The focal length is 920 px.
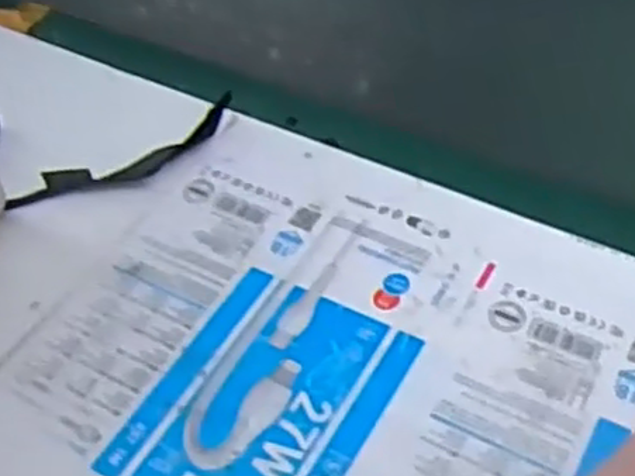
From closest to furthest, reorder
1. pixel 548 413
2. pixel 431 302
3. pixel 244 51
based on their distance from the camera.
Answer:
pixel 548 413 → pixel 431 302 → pixel 244 51

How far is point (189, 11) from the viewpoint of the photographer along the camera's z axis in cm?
65.3

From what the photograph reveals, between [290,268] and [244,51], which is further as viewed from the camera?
[244,51]

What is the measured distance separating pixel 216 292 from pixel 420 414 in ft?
0.399

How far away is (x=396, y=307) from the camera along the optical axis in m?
0.439

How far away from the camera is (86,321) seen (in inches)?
18.00

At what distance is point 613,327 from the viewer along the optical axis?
1.368 ft

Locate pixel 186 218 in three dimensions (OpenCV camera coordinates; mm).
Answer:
(-69, -10, 492)

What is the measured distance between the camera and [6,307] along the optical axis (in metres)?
0.465

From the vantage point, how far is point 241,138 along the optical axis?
525 millimetres

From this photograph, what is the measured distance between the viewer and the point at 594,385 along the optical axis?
39.9cm

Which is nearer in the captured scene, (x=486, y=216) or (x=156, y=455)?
(x=156, y=455)

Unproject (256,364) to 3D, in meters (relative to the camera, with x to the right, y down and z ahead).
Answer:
(-0.027, 0.058, 0.428)

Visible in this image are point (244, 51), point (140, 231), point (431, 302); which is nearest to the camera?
point (431, 302)

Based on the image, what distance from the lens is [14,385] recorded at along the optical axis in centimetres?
43.8

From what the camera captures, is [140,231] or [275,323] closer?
[275,323]

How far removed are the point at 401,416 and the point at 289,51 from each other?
0.325 m

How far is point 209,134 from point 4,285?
13.7cm

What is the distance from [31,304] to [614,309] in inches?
11.20

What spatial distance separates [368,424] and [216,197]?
0.161m

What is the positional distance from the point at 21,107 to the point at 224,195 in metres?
0.146

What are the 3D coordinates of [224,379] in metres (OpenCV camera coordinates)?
(-0.042, 0.064, 0.425)

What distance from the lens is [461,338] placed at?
421 mm
